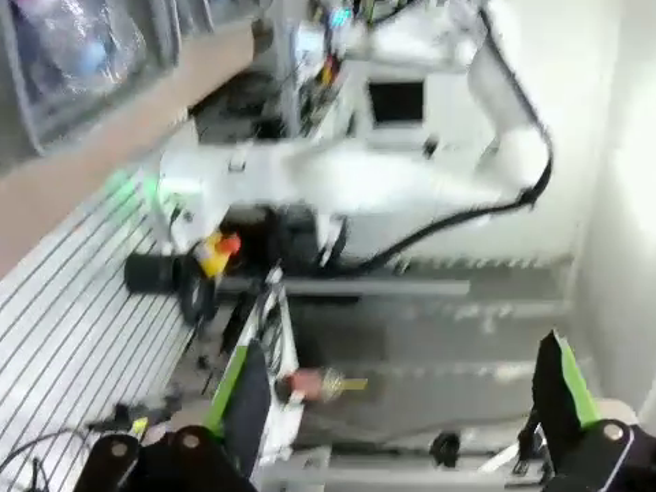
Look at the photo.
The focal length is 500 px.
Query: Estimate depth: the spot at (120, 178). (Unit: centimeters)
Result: about 81.5 centimeters
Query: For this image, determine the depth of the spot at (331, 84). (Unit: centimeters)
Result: about 227.3 centimeters
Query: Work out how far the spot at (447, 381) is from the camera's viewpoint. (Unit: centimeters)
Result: about 299.1 centimeters
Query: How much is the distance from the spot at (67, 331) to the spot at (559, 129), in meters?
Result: about 3.520 meters
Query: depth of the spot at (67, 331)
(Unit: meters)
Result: about 0.665 meters
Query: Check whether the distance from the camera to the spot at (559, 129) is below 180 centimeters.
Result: no
